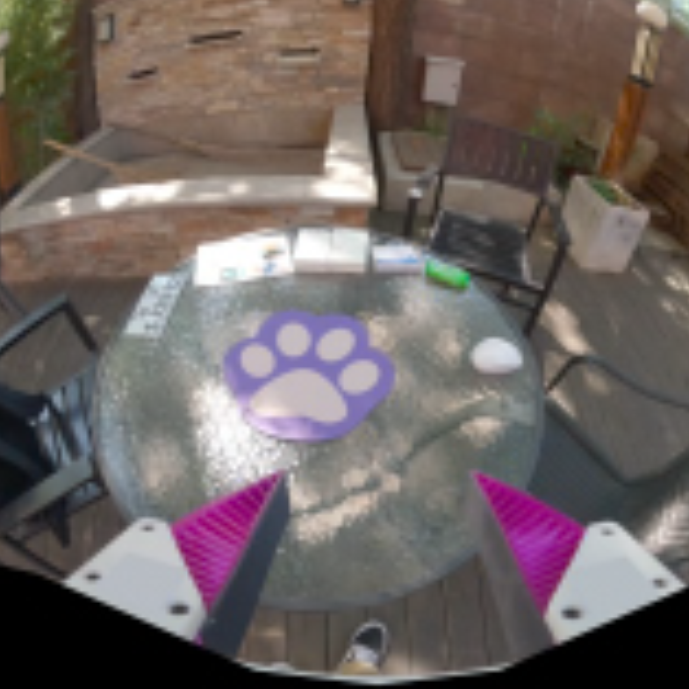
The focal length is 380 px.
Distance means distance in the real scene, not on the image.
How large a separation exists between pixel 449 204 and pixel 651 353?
63.38 inches

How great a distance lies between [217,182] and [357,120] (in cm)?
130.7

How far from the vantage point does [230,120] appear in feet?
9.45

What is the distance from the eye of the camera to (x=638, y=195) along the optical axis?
3.05m

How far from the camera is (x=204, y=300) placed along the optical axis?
715 millimetres

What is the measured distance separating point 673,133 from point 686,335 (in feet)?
9.35

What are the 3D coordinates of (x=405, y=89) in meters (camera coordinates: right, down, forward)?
(0.486, -2.207, 2.768)

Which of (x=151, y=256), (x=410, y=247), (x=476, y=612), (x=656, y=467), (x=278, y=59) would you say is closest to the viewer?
(x=410, y=247)

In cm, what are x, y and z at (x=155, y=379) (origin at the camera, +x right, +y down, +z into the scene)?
(-31.8, 5.9, 58.7)

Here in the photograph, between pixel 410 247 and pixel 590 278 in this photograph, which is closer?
pixel 410 247

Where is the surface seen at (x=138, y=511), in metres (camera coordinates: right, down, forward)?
(-0.289, 0.228, 0.435)

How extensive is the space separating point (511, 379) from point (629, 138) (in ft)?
8.59

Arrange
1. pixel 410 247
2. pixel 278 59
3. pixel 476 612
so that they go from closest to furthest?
pixel 410 247 < pixel 476 612 < pixel 278 59

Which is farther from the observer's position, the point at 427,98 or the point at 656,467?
the point at 427,98

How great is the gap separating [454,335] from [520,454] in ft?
0.82

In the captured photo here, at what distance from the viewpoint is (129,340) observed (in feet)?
2.10

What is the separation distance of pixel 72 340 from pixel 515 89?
13.017 feet

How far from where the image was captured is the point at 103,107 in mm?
2557

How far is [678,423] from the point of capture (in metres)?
1.34

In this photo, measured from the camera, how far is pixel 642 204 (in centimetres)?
287.3

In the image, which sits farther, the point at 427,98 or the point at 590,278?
the point at 427,98

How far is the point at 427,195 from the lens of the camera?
2.40 m

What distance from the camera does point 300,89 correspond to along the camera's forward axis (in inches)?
106.18
